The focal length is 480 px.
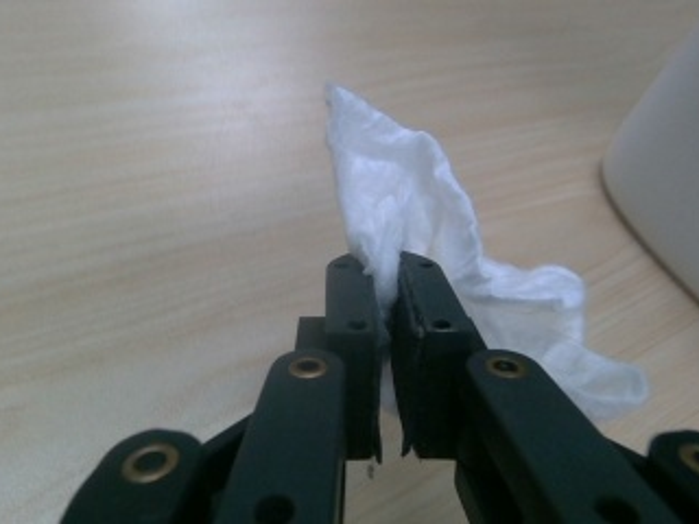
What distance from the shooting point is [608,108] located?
1.001 feet

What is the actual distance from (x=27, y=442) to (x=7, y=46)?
0.620ft

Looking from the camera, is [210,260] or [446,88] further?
[446,88]

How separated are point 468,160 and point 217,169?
0.12 m

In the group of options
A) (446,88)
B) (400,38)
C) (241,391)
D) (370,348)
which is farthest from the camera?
(400,38)

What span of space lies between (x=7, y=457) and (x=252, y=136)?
149mm

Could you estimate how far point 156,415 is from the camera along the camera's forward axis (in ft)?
0.43

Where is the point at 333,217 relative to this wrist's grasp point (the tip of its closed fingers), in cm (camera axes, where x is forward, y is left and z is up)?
(8.1, 1.3, 2.6)

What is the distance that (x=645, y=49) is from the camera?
0.38 meters

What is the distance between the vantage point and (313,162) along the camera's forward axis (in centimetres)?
21.2

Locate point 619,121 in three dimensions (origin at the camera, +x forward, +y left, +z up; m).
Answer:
(0.298, -0.167, 0.087)

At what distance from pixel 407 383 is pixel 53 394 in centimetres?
10.4

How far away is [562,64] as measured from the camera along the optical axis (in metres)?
0.33

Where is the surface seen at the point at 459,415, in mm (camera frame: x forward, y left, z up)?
(81, -19, -26)

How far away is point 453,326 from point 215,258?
11.2cm

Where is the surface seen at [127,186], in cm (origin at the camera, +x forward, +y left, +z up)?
(18.0, 8.6, 2.9)

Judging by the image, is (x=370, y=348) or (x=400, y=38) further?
(x=400, y=38)

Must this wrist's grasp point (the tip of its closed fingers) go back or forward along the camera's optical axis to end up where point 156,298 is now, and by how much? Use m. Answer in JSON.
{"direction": "forward", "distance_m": 0.041}

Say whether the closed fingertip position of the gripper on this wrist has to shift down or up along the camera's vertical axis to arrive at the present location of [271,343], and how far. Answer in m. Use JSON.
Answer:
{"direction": "down", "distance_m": 0.019}

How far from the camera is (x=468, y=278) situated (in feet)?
0.40

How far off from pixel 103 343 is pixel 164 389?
2.4 centimetres

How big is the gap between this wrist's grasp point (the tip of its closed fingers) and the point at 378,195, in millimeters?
26

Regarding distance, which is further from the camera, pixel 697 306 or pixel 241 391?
pixel 697 306

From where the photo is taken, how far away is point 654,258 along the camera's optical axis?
0.23m

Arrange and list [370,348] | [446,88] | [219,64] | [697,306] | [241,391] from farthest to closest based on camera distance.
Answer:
[446,88] → [219,64] → [697,306] → [241,391] → [370,348]

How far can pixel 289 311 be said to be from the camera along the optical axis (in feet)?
0.54

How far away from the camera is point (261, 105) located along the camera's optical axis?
228 millimetres
